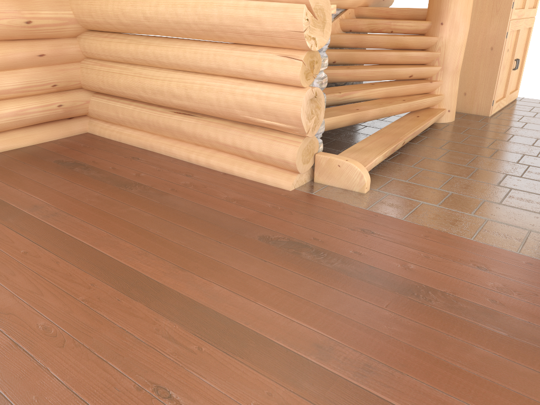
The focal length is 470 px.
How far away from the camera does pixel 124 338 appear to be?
2.31 metres

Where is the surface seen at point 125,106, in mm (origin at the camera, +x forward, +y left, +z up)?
(5329, 1644, 1097)

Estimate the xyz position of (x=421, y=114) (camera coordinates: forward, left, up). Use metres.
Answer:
(6.03, -1.95, 1.13)

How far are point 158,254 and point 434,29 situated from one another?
4908mm

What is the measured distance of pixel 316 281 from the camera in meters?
2.80

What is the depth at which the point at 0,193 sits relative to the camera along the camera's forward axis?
3.98 m

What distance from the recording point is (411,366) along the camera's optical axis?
2.17 m

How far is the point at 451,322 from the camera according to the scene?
2.46m

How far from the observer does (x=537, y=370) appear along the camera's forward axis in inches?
84.8

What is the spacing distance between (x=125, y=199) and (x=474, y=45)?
544 cm

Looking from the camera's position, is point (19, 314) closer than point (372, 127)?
Yes

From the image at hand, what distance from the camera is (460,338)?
235 centimetres

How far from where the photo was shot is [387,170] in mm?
4649

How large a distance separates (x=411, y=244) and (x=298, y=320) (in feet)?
3.88

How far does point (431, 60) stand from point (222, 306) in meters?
5.00

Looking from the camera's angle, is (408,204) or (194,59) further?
(194,59)

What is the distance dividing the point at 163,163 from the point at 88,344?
2694 mm

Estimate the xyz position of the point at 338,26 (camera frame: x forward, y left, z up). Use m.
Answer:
(6.43, -0.95, 2.42)

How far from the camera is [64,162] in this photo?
4.72 meters

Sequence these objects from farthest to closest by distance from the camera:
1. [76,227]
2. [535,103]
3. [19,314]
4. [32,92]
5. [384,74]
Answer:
[535,103] → [384,74] → [32,92] → [76,227] → [19,314]

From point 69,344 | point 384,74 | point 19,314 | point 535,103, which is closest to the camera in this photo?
point 69,344

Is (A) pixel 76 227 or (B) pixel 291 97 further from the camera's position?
(B) pixel 291 97

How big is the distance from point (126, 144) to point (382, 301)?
374cm
